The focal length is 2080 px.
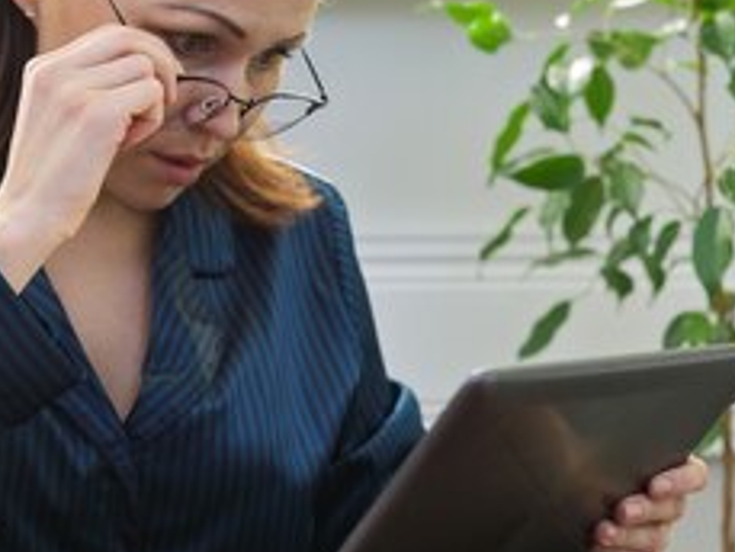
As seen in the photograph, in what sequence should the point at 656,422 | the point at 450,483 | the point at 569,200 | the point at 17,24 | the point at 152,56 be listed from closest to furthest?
1. the point at 450,483
2. the point at 656,422
3. the point at 152,56
4. the point at 17,24
5. the point at 569,200

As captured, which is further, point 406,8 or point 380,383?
point 406,8

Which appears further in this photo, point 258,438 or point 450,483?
point 258,438

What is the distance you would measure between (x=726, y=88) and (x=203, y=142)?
101 cm

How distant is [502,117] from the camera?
2309 mm

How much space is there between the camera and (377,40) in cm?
230

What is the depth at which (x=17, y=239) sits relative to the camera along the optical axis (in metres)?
1.13

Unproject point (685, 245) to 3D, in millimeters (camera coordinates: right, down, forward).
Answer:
(349, -34, 2349)

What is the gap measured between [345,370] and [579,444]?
543 mm

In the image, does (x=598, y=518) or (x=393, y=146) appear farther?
(x=393, y=146)

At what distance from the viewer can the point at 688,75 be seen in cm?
235

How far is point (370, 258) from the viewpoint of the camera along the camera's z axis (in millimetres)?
2294

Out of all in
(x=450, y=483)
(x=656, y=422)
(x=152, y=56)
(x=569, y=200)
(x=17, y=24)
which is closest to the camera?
(x=450, y=483)

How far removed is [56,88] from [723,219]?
1.03m

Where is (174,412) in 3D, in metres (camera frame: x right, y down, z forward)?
(-0.12, 0.09, 1.33)

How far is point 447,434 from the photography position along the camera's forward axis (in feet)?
2.69

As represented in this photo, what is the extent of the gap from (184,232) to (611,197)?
696 mm

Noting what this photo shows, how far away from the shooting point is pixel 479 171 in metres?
2.31

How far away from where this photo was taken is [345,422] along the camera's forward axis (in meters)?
1.49

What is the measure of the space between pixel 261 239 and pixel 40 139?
33 cm

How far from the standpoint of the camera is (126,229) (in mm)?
1437

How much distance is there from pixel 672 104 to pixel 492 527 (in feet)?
4.79

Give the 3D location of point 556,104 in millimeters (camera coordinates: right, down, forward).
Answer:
(176, -160, 1970)
